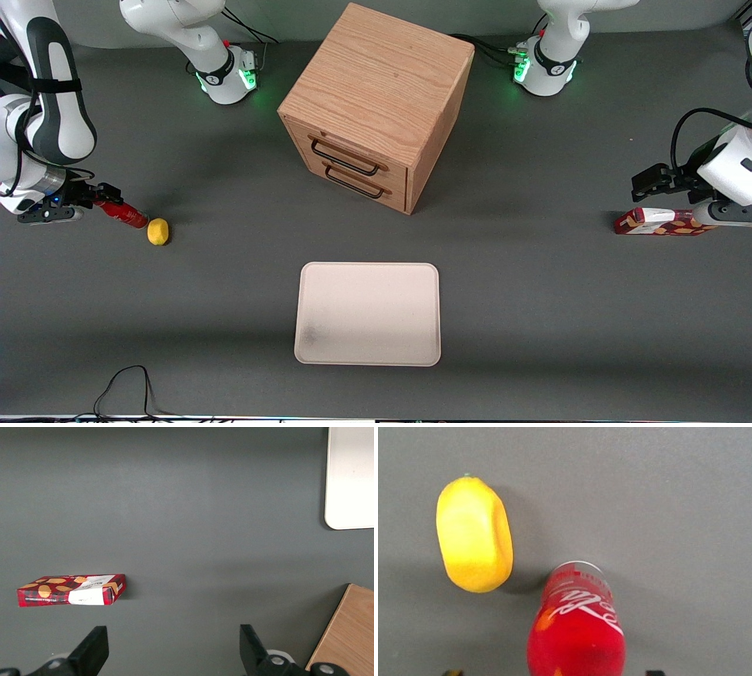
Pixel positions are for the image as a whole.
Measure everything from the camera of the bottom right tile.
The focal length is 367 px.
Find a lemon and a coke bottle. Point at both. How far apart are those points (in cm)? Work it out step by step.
Lemon: pixel (473, 535), depth: about 23.2 cm
Coke bottle: pixel (575, 651), depth: about 14.1 cm
Offset in the image plane: about 8.1 cm
Depth offset = 23.2 - 14.1 = 9.1 cm
Distance = sqrt(offset in the image plane^2 + depth offset^2) = sqrt(8.1^2 + 9.1^2) = 12.2 cm
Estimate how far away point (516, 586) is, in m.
0.29
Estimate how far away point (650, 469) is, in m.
0.27
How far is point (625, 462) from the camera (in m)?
0.27
